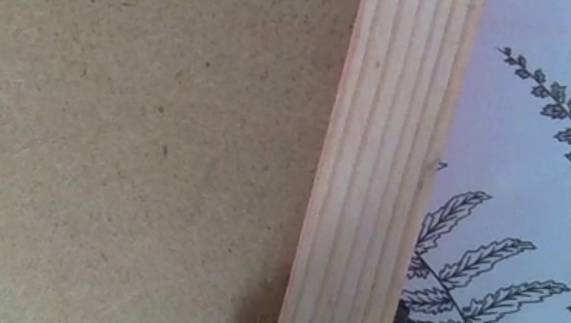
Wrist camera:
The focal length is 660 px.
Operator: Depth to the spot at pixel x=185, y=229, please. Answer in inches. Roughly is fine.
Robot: I'd estimate 4 in.
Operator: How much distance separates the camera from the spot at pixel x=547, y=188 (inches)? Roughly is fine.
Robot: 4 in from the camera.
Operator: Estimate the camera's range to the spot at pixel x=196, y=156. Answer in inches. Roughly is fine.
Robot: Depth: 4 in.
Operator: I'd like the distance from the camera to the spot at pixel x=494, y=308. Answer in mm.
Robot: That's 101 mm.
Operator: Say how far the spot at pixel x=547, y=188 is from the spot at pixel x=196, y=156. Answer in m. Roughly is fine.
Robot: 0.05 m
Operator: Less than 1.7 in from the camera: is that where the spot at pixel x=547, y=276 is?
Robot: no
